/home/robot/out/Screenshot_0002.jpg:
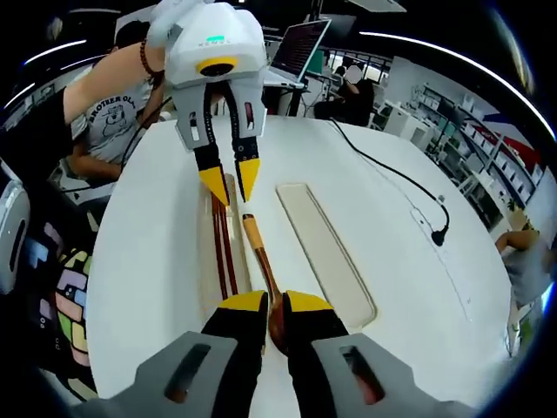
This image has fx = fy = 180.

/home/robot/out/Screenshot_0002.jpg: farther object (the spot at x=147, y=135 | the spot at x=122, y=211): The spot at x=147, y=135
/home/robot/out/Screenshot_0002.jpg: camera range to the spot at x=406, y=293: 7.5 inches
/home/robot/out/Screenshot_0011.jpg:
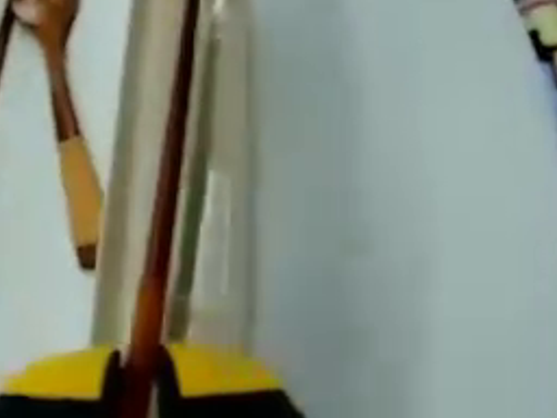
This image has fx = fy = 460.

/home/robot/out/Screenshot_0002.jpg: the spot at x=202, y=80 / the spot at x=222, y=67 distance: 1.6 inches
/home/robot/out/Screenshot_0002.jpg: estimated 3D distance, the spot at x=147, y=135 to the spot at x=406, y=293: 25.1 inches
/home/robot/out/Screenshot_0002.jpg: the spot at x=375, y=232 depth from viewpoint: 10.3 inches
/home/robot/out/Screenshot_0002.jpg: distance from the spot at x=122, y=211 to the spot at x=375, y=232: 15.7 inches
